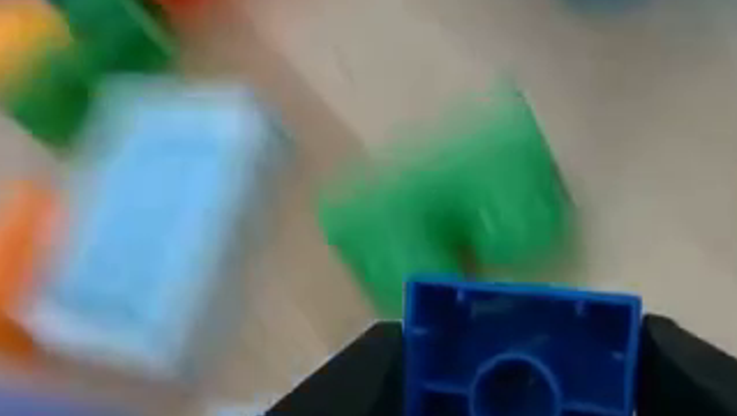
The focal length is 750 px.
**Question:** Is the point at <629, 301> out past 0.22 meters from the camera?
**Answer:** no

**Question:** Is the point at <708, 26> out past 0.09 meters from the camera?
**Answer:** yes

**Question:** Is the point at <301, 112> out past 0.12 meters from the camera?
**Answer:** yes

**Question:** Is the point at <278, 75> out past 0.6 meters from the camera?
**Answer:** no

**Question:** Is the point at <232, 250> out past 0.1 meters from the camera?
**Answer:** yes

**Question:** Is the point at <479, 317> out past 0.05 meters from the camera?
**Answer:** yes

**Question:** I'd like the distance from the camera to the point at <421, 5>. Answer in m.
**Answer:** ~0.262 meters

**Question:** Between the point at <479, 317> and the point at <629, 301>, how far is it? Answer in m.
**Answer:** ~0.020 meters

